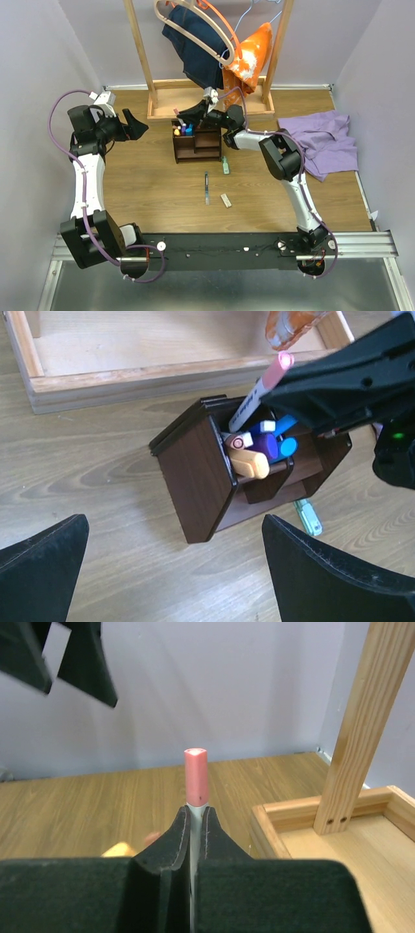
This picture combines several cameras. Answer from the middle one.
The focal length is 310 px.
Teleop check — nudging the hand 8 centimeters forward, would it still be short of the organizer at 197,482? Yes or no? yes
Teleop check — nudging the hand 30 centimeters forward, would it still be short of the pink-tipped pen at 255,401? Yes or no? no
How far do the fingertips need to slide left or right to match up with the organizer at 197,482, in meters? From here, 0.017 meters right.
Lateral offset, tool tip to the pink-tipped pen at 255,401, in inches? About 2.5 inches right, I think.
